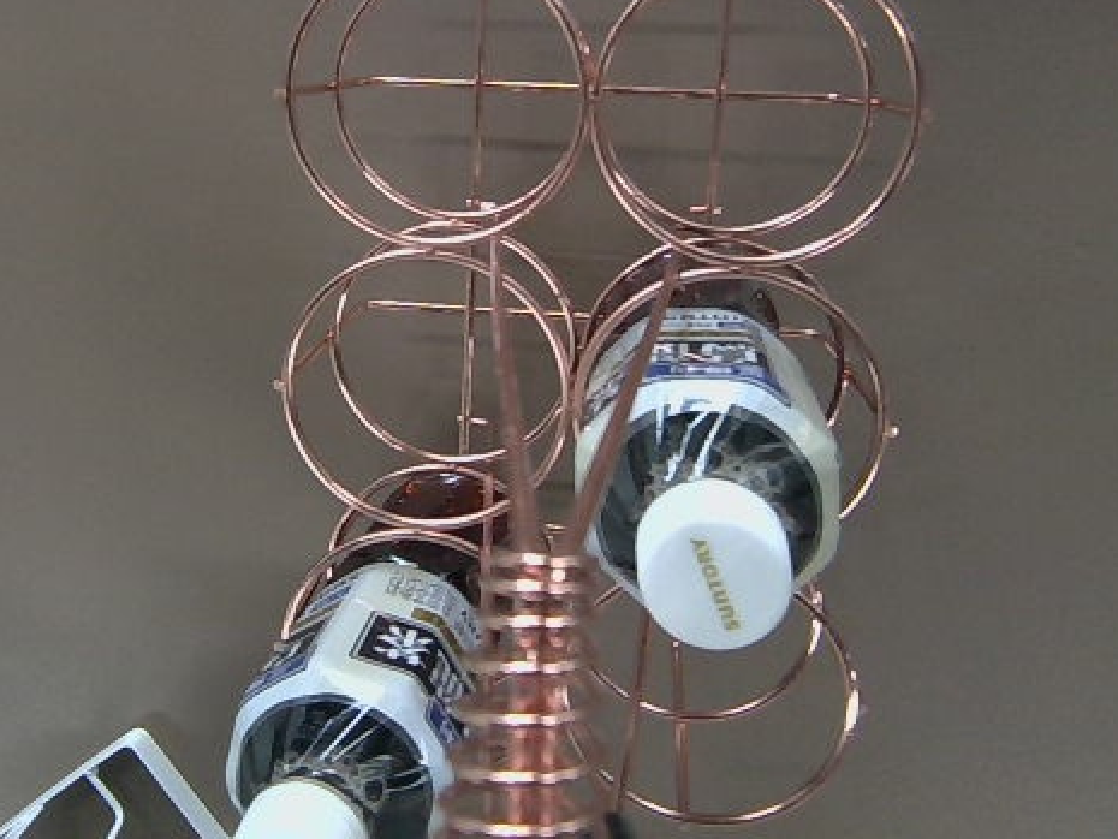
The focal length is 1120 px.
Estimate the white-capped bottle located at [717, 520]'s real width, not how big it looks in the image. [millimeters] 49
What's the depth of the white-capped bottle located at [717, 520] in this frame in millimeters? 232
